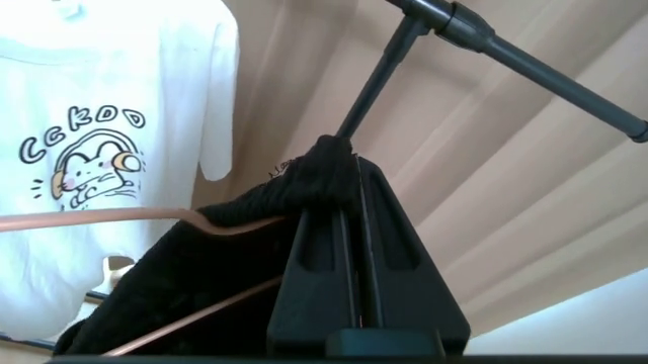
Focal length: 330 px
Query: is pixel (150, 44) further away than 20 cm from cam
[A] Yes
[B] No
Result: [A] Yes
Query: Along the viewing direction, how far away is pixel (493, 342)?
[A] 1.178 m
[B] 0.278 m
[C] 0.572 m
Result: [A] 1.178 m
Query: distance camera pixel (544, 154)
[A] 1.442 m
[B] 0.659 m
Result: [B] 0.659 m
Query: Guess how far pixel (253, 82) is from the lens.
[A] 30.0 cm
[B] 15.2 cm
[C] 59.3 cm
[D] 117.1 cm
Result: [C] 59.3 cm
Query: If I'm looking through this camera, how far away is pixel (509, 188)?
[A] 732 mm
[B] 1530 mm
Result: [A] 732 mm
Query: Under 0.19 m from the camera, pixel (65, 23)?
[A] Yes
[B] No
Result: [B] No
